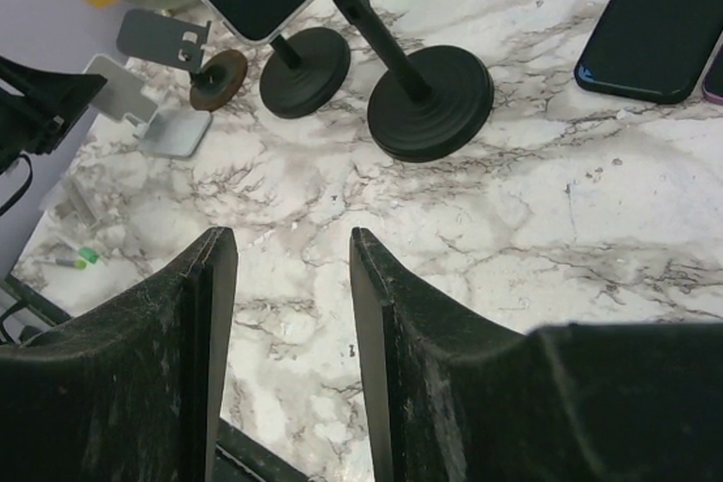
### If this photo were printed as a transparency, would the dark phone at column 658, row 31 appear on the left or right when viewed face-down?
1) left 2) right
1) left

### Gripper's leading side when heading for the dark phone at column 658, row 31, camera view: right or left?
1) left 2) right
2) right

